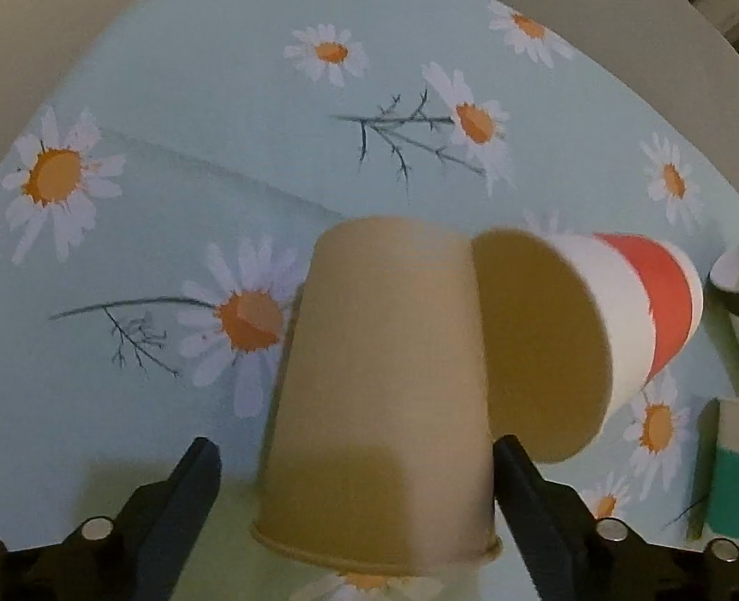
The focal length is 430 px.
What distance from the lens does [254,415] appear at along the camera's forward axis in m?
0.137

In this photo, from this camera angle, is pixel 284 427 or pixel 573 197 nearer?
pixel 284 427

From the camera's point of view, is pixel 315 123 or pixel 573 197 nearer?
pixel 315 123

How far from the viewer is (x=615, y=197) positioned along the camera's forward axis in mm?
197

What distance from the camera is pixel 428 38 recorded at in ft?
0.621

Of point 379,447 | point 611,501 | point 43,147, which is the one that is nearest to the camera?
point 379,447

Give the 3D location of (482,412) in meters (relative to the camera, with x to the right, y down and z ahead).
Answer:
(0.027, 0.026, 0.099)

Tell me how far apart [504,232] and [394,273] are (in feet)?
0.119

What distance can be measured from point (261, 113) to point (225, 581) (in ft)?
0.585

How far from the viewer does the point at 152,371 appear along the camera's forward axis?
0.131 metres

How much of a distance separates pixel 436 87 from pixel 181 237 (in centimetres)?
13.0

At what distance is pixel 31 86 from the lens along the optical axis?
0.141 metres

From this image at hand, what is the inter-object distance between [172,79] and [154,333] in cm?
10.9

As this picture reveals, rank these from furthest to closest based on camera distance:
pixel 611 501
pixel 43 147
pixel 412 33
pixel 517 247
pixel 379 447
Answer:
pixel 412 33
pixel 611 501
pixel 43 147
pixel 517 247
pixel 379 447

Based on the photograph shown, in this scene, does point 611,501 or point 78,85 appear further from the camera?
point 611,501

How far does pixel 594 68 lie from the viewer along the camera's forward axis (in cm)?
21.8

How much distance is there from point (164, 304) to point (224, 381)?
34mm

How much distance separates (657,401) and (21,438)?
0.928 ft

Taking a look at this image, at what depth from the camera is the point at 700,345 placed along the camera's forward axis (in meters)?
0.197

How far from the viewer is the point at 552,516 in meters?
0.072

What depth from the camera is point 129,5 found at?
0.510ft

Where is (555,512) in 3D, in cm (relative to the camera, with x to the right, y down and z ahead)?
(3.8, 4.1, 7.3)

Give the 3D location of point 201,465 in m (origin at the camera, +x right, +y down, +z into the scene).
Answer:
(-0.042, 0.041, 0.096)
